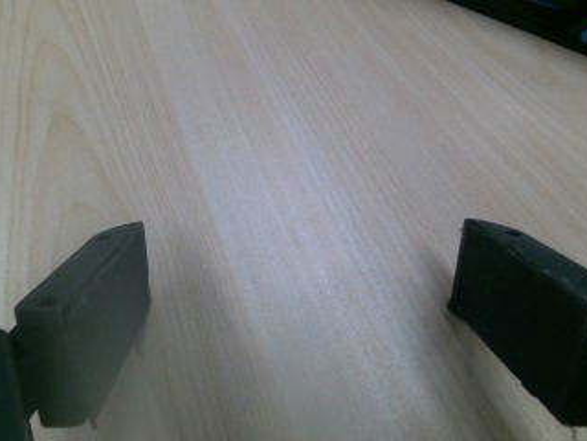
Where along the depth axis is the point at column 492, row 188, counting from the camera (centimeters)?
12.3 cm, roughly.
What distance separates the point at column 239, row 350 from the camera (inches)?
I'd say 3.8 in.
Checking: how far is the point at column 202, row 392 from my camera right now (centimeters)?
Approximately 9.2 cm.
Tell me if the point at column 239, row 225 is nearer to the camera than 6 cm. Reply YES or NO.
NO
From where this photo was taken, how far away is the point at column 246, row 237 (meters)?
Estimated at 0.112 m.
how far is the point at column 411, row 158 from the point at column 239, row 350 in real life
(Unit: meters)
0.078 m
